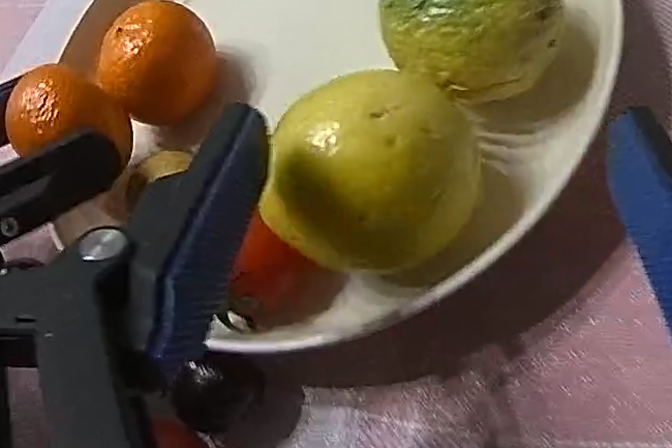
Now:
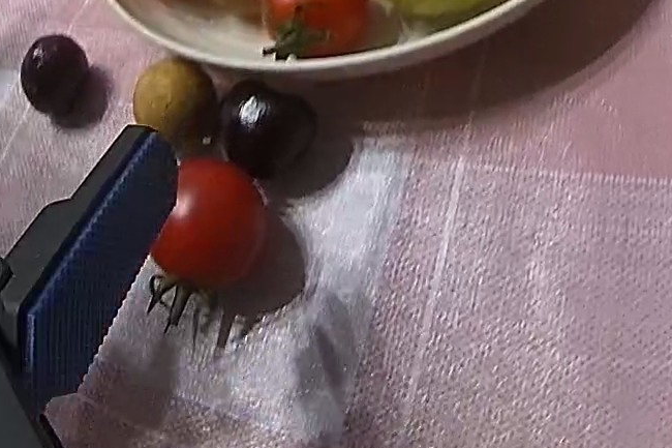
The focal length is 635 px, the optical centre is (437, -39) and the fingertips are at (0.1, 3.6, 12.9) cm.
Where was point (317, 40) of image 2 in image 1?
[247, 305]
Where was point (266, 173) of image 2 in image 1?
[215, 426]
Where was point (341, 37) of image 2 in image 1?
[272, 302]
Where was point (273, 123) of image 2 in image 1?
[214, 387]
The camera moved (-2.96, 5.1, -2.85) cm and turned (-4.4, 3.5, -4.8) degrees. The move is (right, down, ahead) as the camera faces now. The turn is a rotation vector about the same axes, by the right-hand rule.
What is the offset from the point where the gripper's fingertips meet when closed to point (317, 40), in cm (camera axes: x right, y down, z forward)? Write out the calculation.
Match in image 1: (247, 305)
Lens distortion: too large to triangulate
Estimated depth ≈ 17.3 cm
Right of the camera = (x - centre x) * depth / focal length = (317 - 437) * 17.3 / 635 = -3.3 cm
Down from the camera = (y - centre y) * depth / focal length = (40 - (-39)) * 17.3 / 635 = 2.2 cm
Offset = (right, down, depth) - fingertips = (-3.3, 2.2, 17.3) - (0.1, 3.6, 12.9) = (-3.4, -1.4, 4.4) cm
Between the fingers? no
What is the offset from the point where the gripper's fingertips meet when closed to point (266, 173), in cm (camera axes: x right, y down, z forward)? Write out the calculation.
Match in image 1: (215, 426)
Lens distortion: too large to triangulate
Estimated depth ≈ 16.0 cm
Right of the camera ≈ -4.6 cm
Down from the camera ≈ 5.7 cm
Offset = (right, down, depth) - fingertips = (-4.6, 5.7, 16.0) - (0.1, 3.6, 12.9) = (-4.7, 2.1, 3.1) cm
Between the fingers? no
